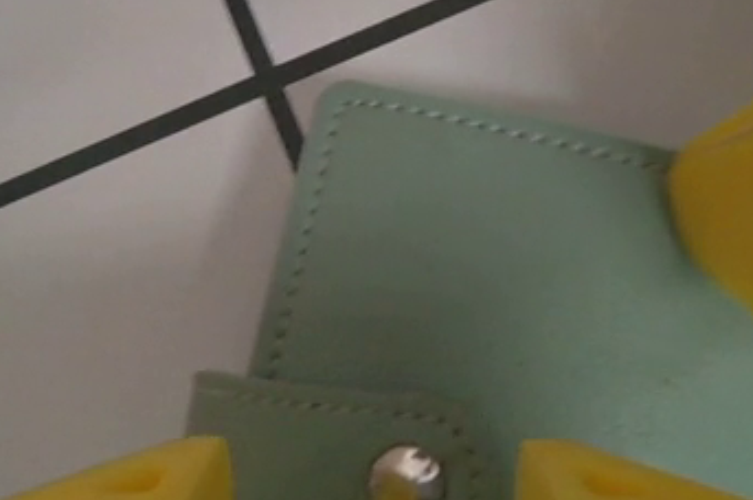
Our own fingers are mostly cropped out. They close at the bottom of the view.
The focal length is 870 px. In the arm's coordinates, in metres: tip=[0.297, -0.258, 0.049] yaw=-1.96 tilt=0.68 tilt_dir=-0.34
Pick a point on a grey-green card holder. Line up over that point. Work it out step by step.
Grey-green card holder: pixel (541, 268)
Going straight down, the gripper lands at: (378, 455)
Gap right in the picture ~ 0.024 m
Gap up in the picture ~ 0.025 m
Picture right, in the arm's axes = (cos(yaw), sin(yaw)) = (cos(-1.96), sin(-1.96)) = (-0.379, -0.925)
Picture up, in the arm's axes = (-sin(yaw), cos(yaw)) = (0.925, -0.379)
Move = gap right * picture right + gap up * picture up = 0.024 * (-0.379, -0.925) + 0.025 * (0.925, -0.379) = (0.014, -0.032) m
Goal = tip + move = (0.297, -0.258) + (0.014, -0.032) = (0.311, -0.290) m
Distance to move = sqrt(0.014**2 + (-0.032)**2) = 0.035 m
Lined up before the move (within 0.02 m)? 0.035 >= 0.02, so no
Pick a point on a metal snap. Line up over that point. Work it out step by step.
Metal snap: pixel (409, 483)
Going straight down, the gripper lands at: (378, 455)
Gap right in the picture ~ 0.005 m
Gap up in the picture ~ -0.003 m
Picture right, in the arm's axes = (cos(yaw), sin(yaw)) = (cos(-1.96), sin(-1.96)) = (-0.379, -0.925)
Picture up, in the arm's axes = (-sin(yaw), cos(yaw)) = (0.925, -0.379)
Move = gap right * picture right + gap up * picture up = 0.005 * (-0.379, -0.925) + (-0.003) * (0.925, -0.379) = (-0.005, -0.003) m
Goal = tip + move = (0.297, -0.258) + (-0.005, -0.003) = (0.292, -0.261) m
Distance to move = sqrt((-0.005)**2 + (-0.003)**2) = 0.006 m
Lined up before the move (within 0.02 m)? 0.006 < 0.02, so yes
